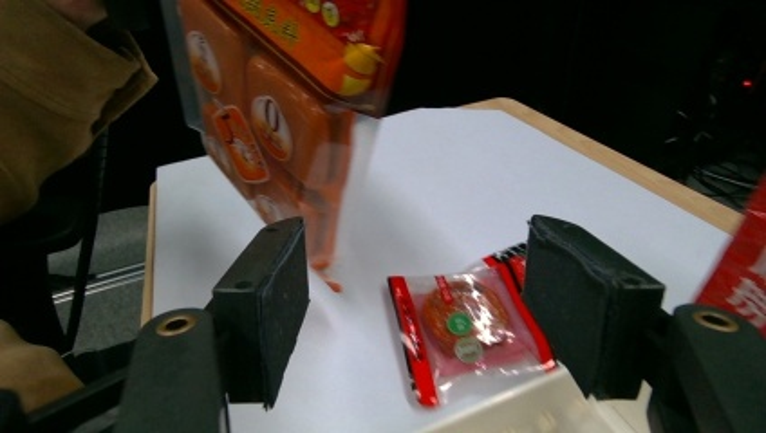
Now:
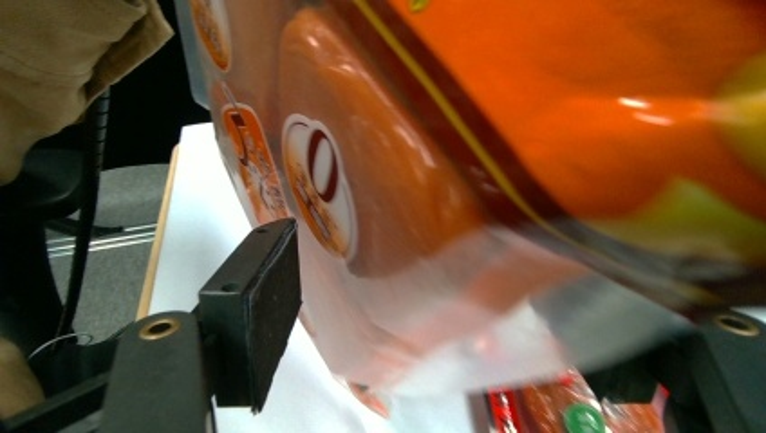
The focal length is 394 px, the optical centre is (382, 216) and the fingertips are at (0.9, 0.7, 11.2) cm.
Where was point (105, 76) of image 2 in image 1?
[109, 115]
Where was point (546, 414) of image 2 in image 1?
[436, 323]
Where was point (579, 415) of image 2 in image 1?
[455, 320]
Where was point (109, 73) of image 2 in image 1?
[112, 112]
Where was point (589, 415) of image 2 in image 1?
[462, 319]
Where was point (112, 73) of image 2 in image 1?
[114, 111]
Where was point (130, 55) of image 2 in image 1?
[128, 97]
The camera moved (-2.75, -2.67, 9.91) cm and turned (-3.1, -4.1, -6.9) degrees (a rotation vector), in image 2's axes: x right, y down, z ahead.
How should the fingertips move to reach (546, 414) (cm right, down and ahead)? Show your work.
Match in image 1: (436, 323)
Lens distortion: small
Corrected for the turn = (436, 323) rotated by (3.1, 4.1, 6.9) degrees = (452, 309)
Parallax in y = 309 - 414 = -105 px
Pixels from centre = 309 - 216 = 93 px
Depth = (focal length × move down - pixels from centre × move ahead) / parallax = (394 × (-2.67) - 93 × 9.91) / (-105) = (-1051.98 - 921.63) / (-105) = -1973.61 / (-105) = 18.8 cm
Right of the camera = (x - centre x) × depth / focal length = (546 - 382) × 18.8 / 394 = 7.8 cm
Down from the camera = (y - centre y) × depth / focal length = (414 - 216) × 18.8 / 394 = 9.4 cm
From the fingertips = (right, down, depth) - fingertips = (7.8, 9.4, 18.8) - (0.9, 0.7, 11.2) = (6.9, 8.7, 7.6) cm
Between the fingers? no
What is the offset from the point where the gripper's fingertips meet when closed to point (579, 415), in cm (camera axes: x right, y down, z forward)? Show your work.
Match in image 1: (455, 320)
Lens distortion: small
Corrected for the turn = (455, 320) rotated by (3.1, 4.1, 6.9) degrees = (471, 309)
Parallax in x = 471 - 579 = -108 px
Pixels from centre = 471 - 382 = 89 px
Depth = (focal length × move right - pixels from centre × move ahead) / parallax = (394 × (-2.75) - 89 × 9.91) / (-108) = (-1083.5 - 881.99) / (-108) = -1965.49 / (-108) = 18.2 cm
Right of the camera ≈ 9.2 cm
Down from the camera ≈ 9.4 cm
From the fingertips = (right, down, depth) - fingertips = (9.2, 9.4, 18.2) - (0.9, 0.7, 11.2) = (8.3, 8.7, 7.0) cm
Between the fingers? no
